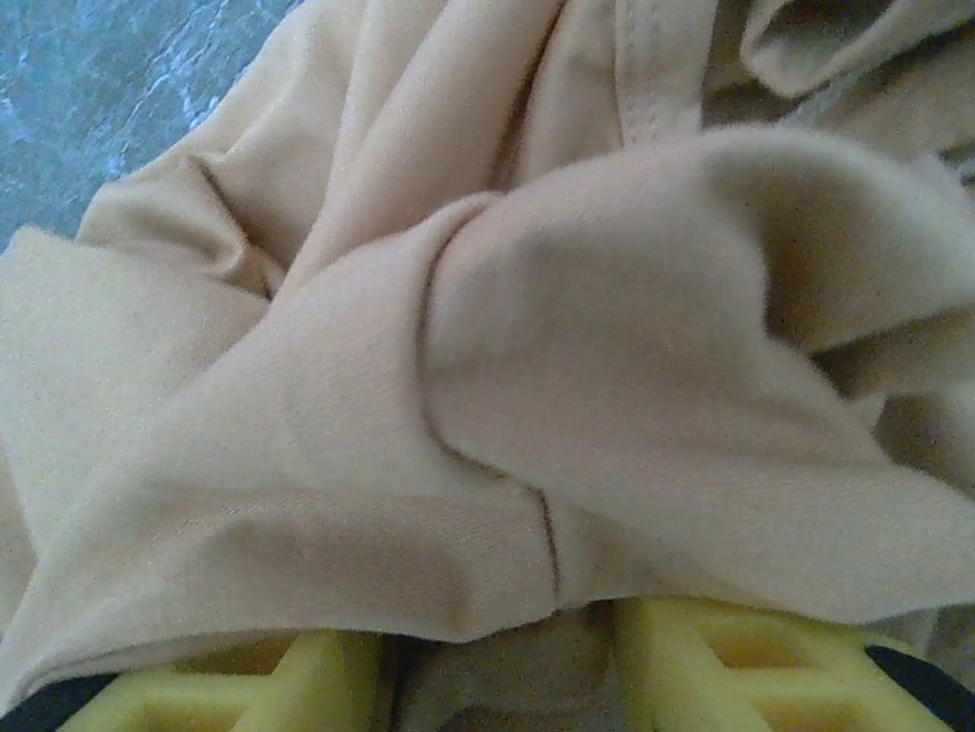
Is the tan cloth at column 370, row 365 on the gripper's right or left side?
Answer: Left
What's the depth of the tan cloth in this frame?
Answer: About 6.0 centimetres
